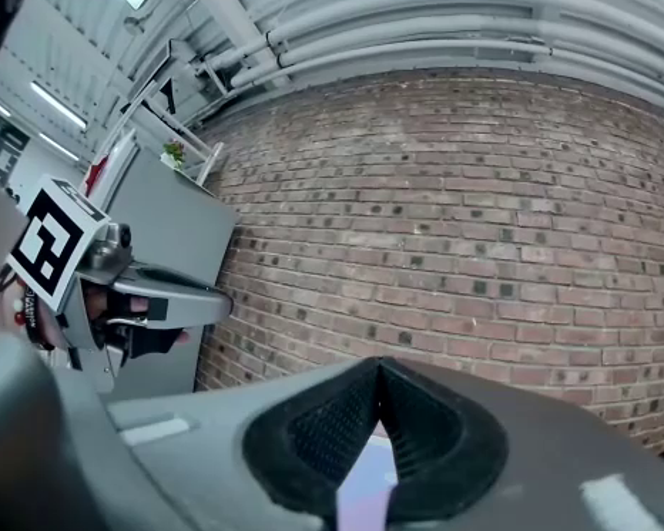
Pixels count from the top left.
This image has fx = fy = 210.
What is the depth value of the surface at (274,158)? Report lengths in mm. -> around 1097 mm
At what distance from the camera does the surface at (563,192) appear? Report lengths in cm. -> around 44.1 cm
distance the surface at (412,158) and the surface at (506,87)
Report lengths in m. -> around 0.680 m
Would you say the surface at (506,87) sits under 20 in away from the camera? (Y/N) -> N
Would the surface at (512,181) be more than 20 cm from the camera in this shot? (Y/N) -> Y
